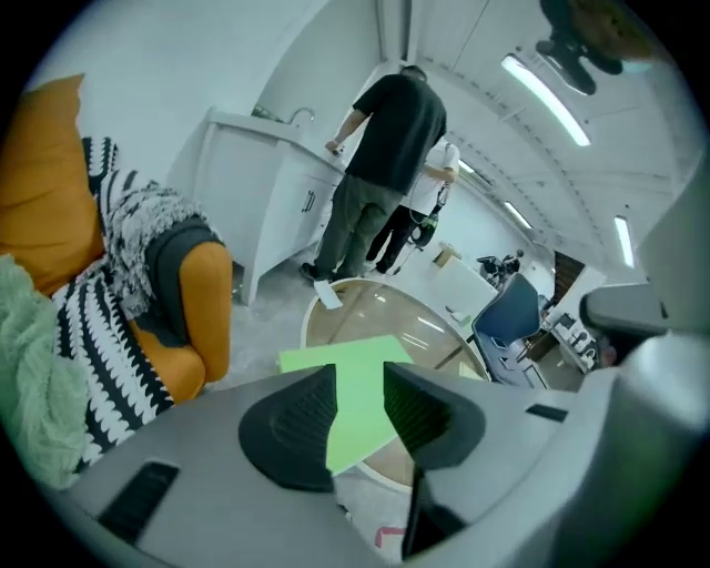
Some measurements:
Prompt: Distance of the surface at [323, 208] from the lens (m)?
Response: Looks like 1.105 metres.

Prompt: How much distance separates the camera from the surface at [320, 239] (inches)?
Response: About 57.9 inches.

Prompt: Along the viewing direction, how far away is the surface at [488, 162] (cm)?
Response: Looks like 270.8 centimetres.

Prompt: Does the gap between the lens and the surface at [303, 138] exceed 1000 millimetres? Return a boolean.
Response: False

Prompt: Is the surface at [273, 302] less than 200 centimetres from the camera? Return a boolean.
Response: True

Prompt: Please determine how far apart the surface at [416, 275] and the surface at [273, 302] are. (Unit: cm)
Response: About 222.3 centimetres apart.

